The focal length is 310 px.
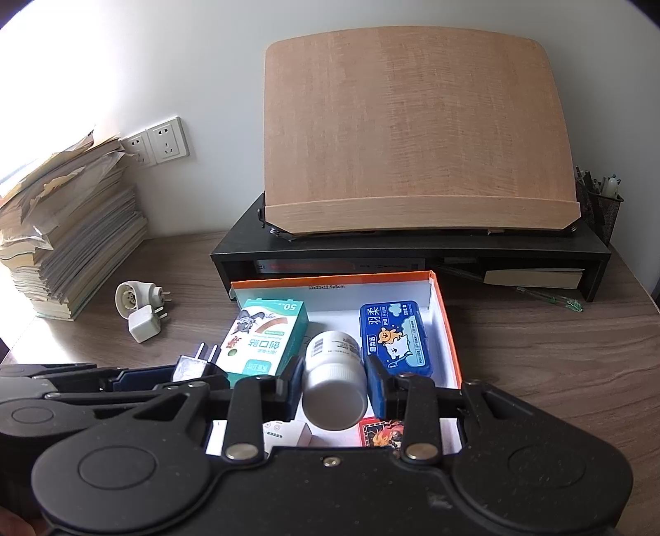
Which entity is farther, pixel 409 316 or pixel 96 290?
pixel 96 290

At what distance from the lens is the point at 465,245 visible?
0.964 ft

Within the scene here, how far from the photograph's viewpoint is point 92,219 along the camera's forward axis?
1.483 ft

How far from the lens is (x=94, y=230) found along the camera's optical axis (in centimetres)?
46.4

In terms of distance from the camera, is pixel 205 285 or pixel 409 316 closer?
pixel 409 316

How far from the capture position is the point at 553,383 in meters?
0.231

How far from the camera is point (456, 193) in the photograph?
0.311 metres

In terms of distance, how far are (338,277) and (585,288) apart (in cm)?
32.1

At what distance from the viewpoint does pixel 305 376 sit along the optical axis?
0.123 m

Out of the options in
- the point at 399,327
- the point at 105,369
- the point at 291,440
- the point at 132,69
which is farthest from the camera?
the point at 132,69

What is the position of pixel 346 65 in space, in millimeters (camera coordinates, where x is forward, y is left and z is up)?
(306, -18, 275)

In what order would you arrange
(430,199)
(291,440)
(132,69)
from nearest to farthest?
(291,440)
(430,199)
(132,69)

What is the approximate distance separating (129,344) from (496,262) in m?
0.489

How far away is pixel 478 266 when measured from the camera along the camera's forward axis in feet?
1.201

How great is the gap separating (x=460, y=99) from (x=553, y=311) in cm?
27.5

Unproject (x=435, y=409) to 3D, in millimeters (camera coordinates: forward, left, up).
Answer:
(74, -27, -32)

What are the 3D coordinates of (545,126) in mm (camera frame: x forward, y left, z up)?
(270, -262, 200)

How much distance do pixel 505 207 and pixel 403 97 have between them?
0.560ft

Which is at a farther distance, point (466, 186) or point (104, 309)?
point (104, 309)

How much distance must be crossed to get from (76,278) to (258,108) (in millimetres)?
450

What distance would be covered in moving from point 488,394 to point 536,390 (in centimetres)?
22.0

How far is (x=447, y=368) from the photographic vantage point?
23.8cm

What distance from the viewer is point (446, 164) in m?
0.308
